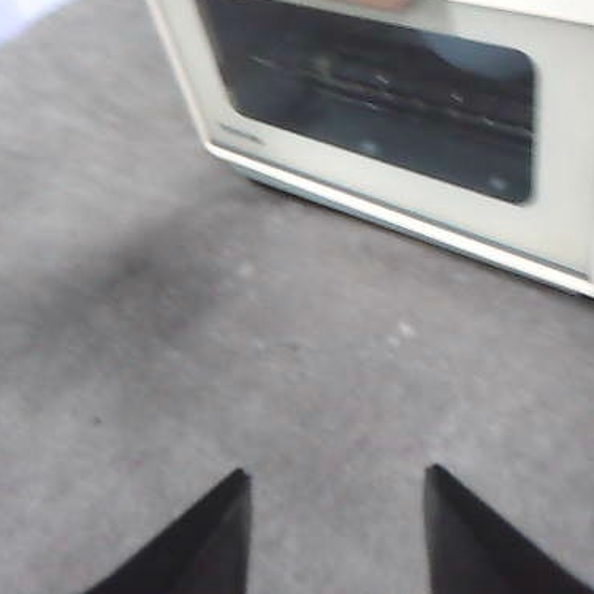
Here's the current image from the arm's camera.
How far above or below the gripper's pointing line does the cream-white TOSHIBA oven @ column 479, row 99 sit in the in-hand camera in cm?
Up 4.6 cm

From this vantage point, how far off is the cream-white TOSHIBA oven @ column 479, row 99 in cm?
Approximately 34.9 cm

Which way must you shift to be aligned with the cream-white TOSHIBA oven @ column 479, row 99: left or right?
Right

